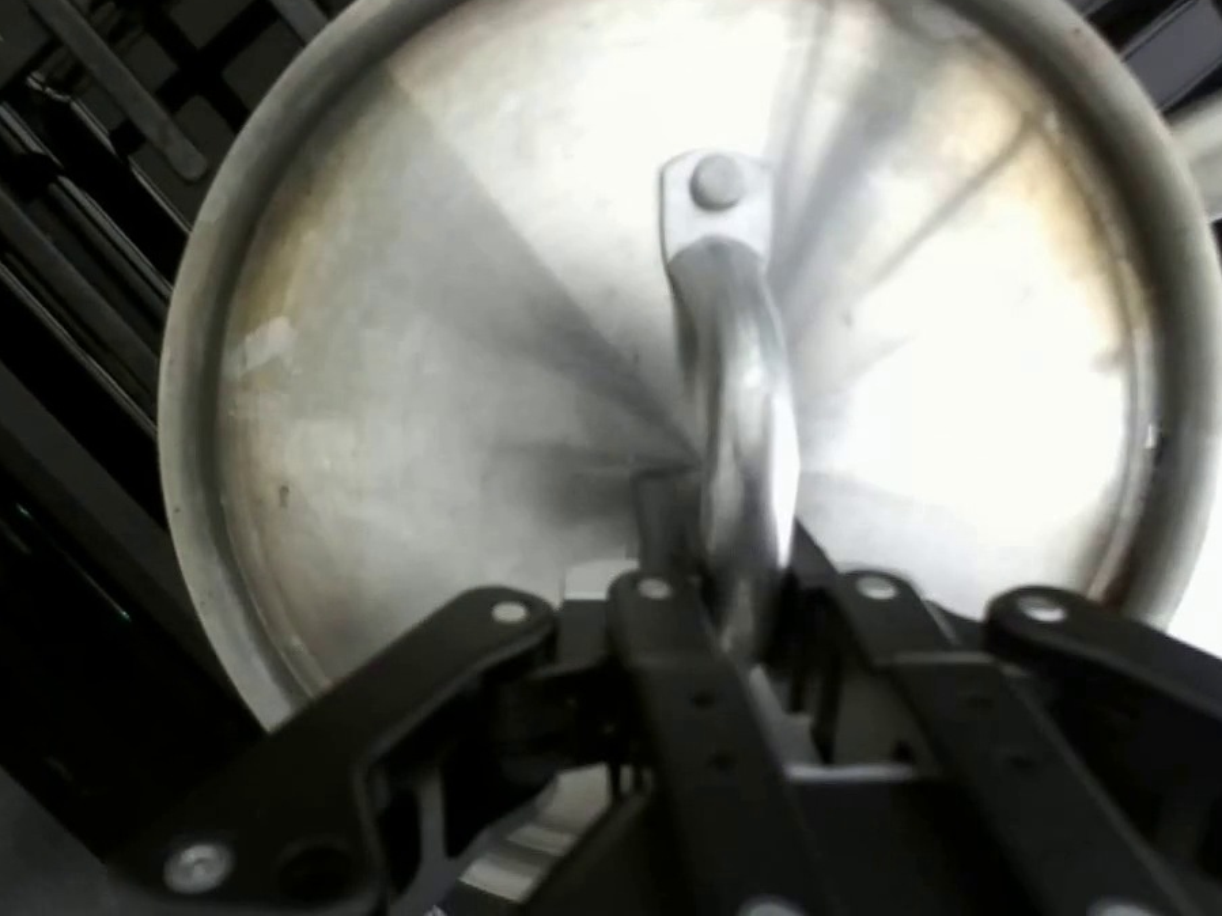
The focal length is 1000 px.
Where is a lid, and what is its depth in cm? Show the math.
Location: (427, 390)
Edges: (165, 361), (1195, 202)
Apparent size = sqrt((1195 - 165)**2 + (361 - 202)**2) = 1042 px
Physical size ~ 19.1 cm
Depth = focal length * physical size / apparent size = 1000 * 19.1 / 1042 = 18.3 cm
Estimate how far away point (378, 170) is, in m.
0.191
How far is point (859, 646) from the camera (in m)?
0.112
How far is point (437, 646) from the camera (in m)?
0.113
